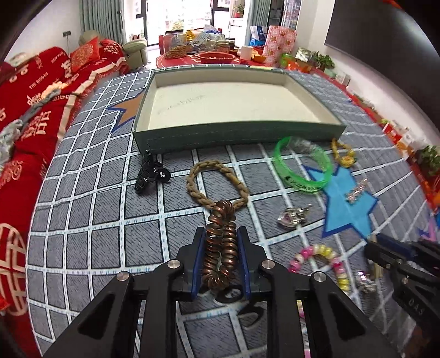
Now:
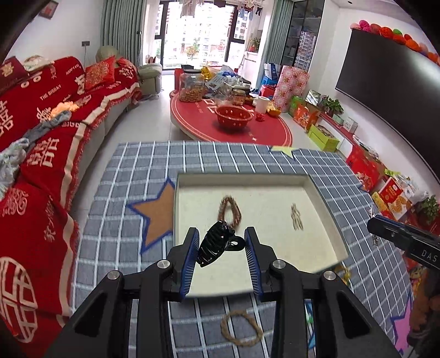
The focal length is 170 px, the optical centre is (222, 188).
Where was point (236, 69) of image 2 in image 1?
[220, 29]
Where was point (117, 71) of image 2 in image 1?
[102, 49]
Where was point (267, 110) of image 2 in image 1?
[252, 57]
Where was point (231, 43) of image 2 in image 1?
[216, 12]
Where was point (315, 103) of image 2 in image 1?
[306, 60]
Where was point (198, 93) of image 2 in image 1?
[183, 49]
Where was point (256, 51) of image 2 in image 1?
[241, 16]
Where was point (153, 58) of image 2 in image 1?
[137, 35]
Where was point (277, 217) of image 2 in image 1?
[255, 97]
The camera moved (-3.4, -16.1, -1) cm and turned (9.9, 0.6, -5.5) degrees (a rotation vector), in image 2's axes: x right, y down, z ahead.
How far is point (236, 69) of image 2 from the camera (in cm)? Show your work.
Same point in image 1: (220, 29)
Lens distortion: too large to triangulate
Depth by eye ≈ 139.8 cm
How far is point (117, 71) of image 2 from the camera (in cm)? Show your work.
Same point in image 1: (102, 49)
Lens distortion: too large to triangulate
Depth by eye ≈ 129.0 cm
